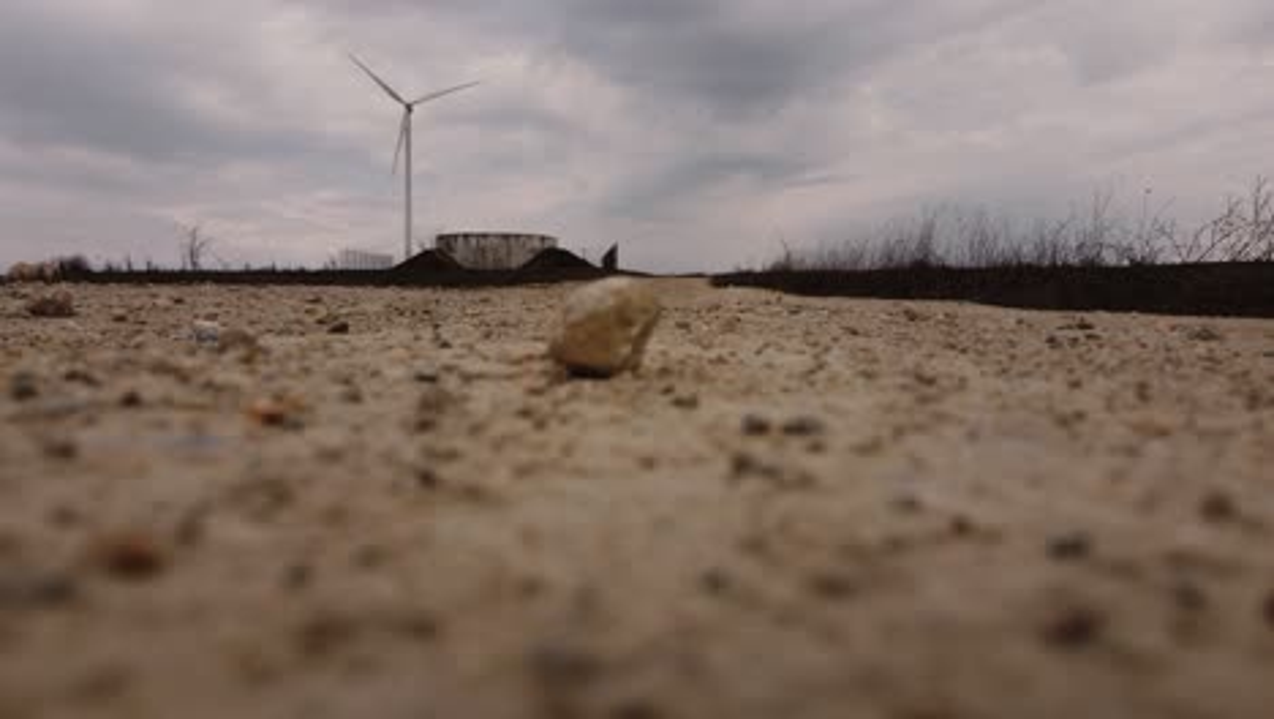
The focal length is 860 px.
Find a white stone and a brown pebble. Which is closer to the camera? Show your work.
White stone: at (605, 328), depth: about 34.8 cm
Brown pebble: at (132, 556), depth: about 16.1 cm
Comparison: 16.1 < 34.8
Closer to the camera: brown pebble
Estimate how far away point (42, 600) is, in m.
0.152
